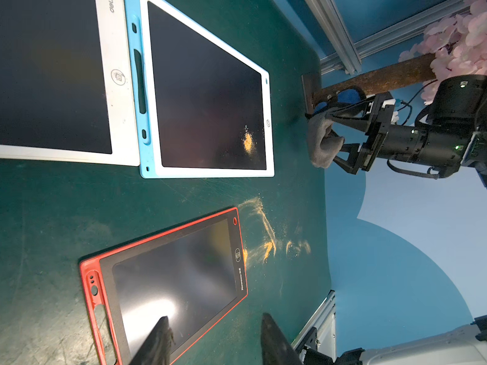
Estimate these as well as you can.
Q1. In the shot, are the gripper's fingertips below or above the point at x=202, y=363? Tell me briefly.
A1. The gripper's fingertips appear above the point at x=202, y=363 in the shot.

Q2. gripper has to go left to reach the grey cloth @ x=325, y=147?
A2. no

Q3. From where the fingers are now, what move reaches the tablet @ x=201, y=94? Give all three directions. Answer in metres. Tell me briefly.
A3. 0.018m left, 0.077m up and 0.238m forward from the fingertips.

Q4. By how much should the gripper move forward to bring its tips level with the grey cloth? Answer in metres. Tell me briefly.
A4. 0.347m.

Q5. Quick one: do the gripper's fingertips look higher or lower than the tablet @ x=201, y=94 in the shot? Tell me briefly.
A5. In the shot, the gripper's fingertips appear lower than the tablet @ x=201, y=94.

